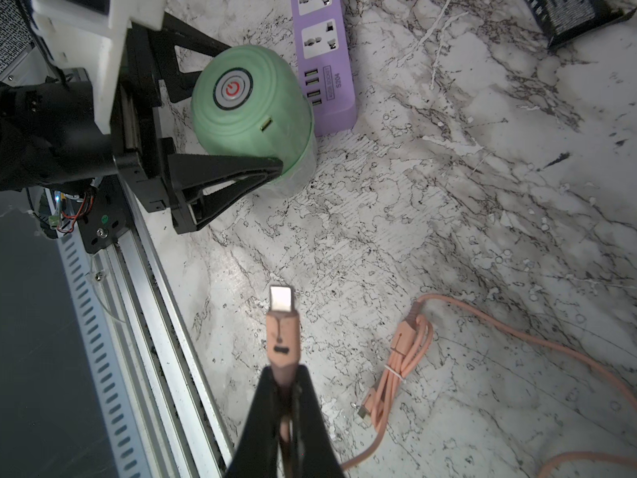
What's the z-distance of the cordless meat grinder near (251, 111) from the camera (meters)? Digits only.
0.169
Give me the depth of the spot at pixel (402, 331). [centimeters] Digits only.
23.7
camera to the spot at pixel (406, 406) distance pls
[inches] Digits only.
9.1
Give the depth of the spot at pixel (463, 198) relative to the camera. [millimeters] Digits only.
250
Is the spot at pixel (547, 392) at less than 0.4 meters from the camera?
yep
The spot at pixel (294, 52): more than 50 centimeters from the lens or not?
nope
